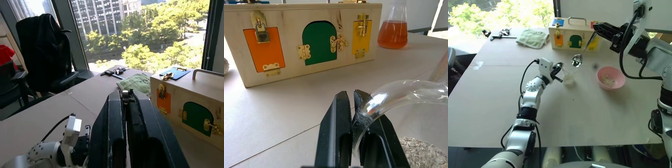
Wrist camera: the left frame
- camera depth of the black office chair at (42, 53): 97.3 cm
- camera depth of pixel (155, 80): 39.2 cm
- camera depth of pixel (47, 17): 95.5 cm
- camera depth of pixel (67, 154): 27.2 cm
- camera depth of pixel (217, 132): 30.0 cm
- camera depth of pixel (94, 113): 50.8 cm
